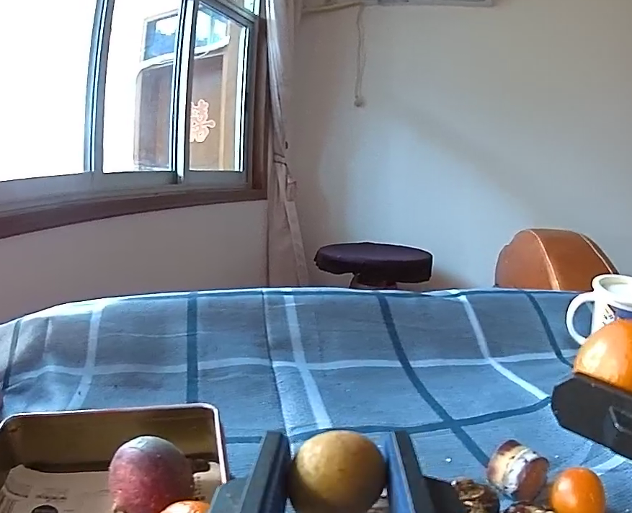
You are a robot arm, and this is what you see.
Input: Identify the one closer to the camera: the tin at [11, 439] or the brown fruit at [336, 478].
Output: brown fruit
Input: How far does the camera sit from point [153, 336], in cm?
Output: 41.0
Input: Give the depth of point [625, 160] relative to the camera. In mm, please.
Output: 2089
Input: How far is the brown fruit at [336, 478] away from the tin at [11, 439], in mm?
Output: 250
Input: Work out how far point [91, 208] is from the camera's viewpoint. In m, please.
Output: 1.305
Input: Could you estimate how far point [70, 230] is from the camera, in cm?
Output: 123.1
